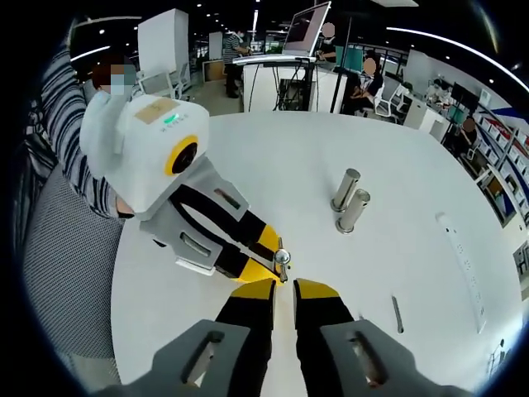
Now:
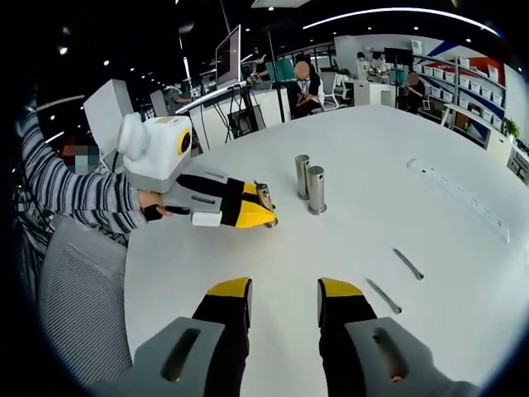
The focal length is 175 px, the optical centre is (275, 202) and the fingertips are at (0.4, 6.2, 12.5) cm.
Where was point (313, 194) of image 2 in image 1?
[348, 213]
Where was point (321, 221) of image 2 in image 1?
[344, 241]
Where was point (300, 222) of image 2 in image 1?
[324, 234]
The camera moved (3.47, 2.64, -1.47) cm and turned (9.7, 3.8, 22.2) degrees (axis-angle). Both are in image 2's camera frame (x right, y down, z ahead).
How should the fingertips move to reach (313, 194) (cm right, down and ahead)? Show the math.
Match in image 1: (348, 213)
Lens distortion: too large to triangulate
Estimated depth ≈ 21.7 cm
Right of the camera = (x − centre x) × depth / focal length = (313 − 275) × 21.7 / 175 = 4.7 cm
Down from the camera = (y − centre y) × depth / focal length = (194 − 202) × 21.7 / 175 = -1.0 cm
Offset = (right, down, depth) − fingertips = (4.7, -1.0, 21.7) − (0.4, 6.2, 12.5) = (4.3, -7.2, 9.2) cm
Is that point where the fingertips would close? no
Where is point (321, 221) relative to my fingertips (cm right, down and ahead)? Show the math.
Match in image 1: (344, 241)
Lens distortion: too large to triangulate
Estimated depth ≈ 22.5 cm
Right of the camera = (x − centre x) × depth / focal length = (321 − 275) × 22.5 / 175 = 5.9 cm
Down from the camera = (y − centre y) × depth / focal length = (221 − 202) × 22.5 / 175 = 2.4 cm
Offset = (right, down, depth) − fingertips = (5.9, 2.4, 22.5) − (0.4, 6.2, 12.5) = (5.5, -3.8, 10.0) cm
Is that point where the fingertips would close? no
